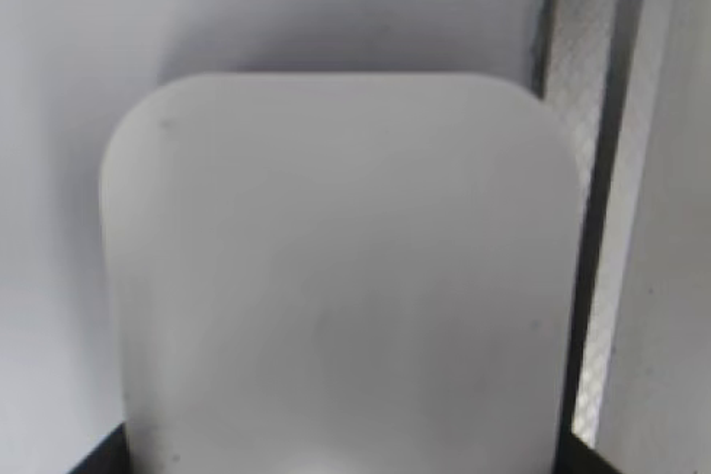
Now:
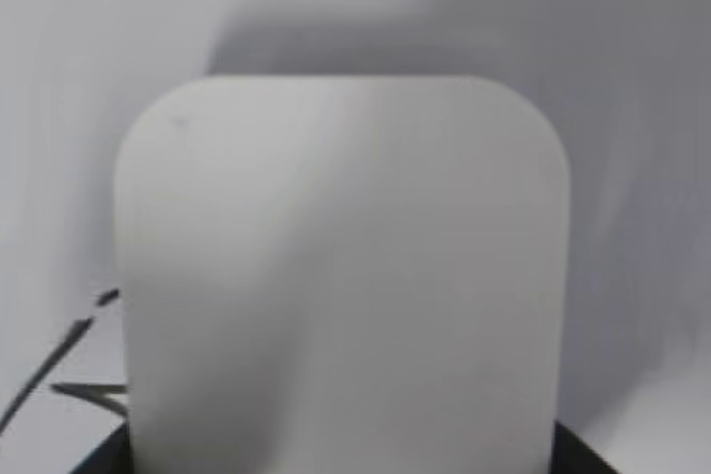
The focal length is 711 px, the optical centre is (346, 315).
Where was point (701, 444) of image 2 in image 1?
out of view
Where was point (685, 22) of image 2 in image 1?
out of view
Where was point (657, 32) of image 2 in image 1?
out of view
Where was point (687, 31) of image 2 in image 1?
out of view
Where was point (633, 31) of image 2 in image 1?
out of view
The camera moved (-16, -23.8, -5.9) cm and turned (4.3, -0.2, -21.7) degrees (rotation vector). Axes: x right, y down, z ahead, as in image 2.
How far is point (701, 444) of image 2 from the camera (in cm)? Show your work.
In image 1: out of view, so can't triangulate
Depth by eye ≈ 13.7 cm
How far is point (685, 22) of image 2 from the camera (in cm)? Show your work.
In image 1: out of view, so can't triangulate
Depth by eye ≈ 11.6 cm
